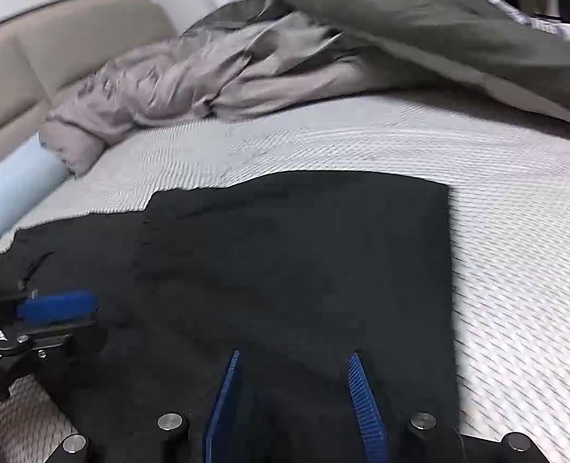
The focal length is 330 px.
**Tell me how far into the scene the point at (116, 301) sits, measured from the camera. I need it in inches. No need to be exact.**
11 inches from the camera.

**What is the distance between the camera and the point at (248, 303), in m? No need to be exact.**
The point at (248, 303) sits about 0.23 metres away.

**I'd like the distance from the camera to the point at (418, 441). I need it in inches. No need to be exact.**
The depth is 2 inches.

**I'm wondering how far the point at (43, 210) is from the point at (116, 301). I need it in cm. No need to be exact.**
They're about 65 centimetres apart.

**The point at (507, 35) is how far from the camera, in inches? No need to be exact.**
Its depth is about 14 inches.

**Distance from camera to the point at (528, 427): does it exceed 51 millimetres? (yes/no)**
yes

